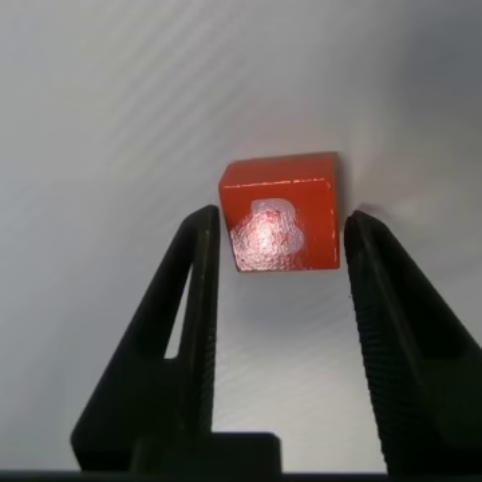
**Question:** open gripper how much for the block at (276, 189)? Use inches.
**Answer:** 1.2 inches

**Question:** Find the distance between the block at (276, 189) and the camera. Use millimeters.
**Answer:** 113 millimeters

